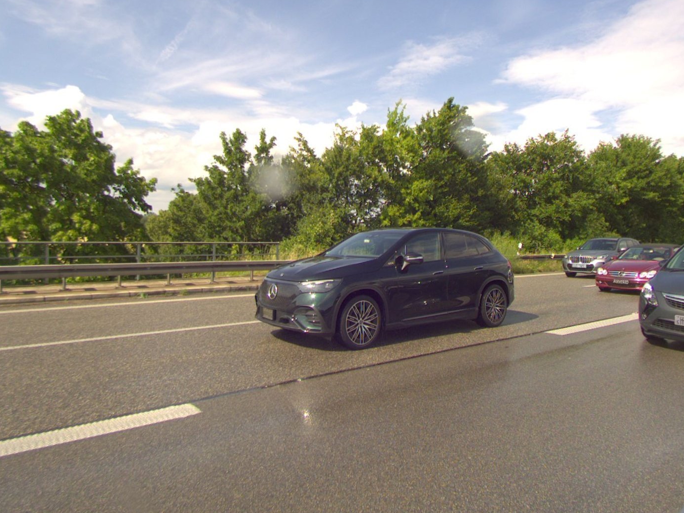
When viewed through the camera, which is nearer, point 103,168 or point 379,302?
point 379,302

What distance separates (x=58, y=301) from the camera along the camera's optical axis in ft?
36.9

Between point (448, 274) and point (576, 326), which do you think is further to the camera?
point (576, 326)

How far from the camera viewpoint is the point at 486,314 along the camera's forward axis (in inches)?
331

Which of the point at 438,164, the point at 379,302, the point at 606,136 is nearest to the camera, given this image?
the point at 379,302

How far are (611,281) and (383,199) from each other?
42.1ft

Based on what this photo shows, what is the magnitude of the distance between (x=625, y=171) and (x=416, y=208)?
20.9 metres

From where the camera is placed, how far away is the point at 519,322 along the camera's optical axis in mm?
8708

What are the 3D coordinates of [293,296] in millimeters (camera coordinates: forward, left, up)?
(6729, 667, -519)

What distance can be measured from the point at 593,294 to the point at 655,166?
34.3 meters

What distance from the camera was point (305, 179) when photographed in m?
23.4

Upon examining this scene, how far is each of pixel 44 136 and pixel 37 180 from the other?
2.20m

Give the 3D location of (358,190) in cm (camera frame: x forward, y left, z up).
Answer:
(2367, -79, 305)

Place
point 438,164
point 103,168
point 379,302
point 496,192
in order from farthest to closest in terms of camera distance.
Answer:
point 496,192 > point 438,164 > point 103,168 > point 379,302

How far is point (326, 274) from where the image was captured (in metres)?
6.58

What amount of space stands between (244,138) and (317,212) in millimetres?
5880

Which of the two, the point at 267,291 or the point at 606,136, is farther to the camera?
the point at 606,136

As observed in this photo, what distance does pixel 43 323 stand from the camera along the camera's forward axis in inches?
321

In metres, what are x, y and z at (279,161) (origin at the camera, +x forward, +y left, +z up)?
(26.52, 3.41, 4.95)

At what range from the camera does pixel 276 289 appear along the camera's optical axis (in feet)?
22.8

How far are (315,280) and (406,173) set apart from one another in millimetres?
24040

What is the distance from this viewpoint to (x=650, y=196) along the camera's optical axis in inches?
1615

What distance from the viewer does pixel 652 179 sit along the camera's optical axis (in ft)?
129
